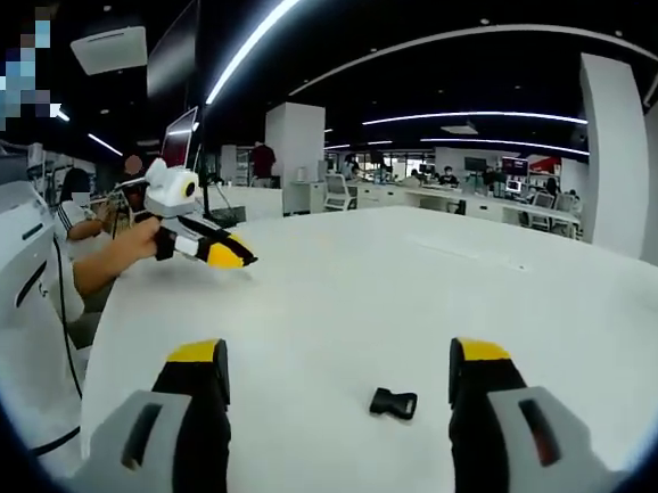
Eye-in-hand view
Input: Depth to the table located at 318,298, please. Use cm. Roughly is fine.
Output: Approximately 29 cm.
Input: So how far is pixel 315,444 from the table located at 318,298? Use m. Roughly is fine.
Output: Straight line: 0.19 m.
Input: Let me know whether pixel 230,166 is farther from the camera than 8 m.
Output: No
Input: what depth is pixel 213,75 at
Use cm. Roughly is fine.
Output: 297 cm or so.
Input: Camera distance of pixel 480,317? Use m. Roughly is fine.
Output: The camera is 0.23 m from pixel 480,317.
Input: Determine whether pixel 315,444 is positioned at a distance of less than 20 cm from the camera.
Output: Yes
